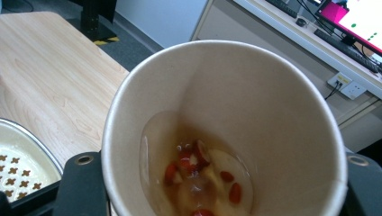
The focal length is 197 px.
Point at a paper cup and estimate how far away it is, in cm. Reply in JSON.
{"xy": [225, 117], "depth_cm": 12.1}
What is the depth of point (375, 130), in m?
1.154
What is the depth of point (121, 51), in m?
1.533
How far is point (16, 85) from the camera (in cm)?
36.8
